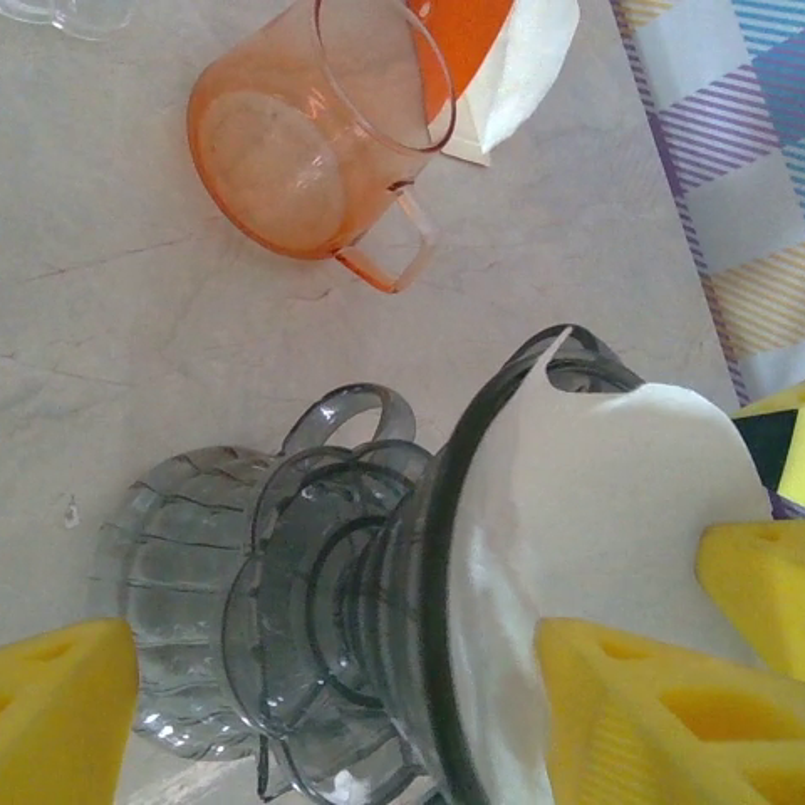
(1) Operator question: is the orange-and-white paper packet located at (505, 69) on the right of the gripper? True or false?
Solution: true
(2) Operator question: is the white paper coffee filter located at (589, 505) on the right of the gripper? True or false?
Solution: true
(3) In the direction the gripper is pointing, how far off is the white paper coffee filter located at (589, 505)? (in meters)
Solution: The white paper coffee filter located at (589, 505) is 0.030 m ahead.
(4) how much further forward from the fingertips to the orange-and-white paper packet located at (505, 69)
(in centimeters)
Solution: 35.5 cm forward.
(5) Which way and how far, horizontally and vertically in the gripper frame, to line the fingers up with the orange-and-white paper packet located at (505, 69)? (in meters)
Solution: The in-plane displacement from the gripper axis to the orange-and-white paper packet located at (505, 69) amounts to 0.103 m right and 0.081 m up.
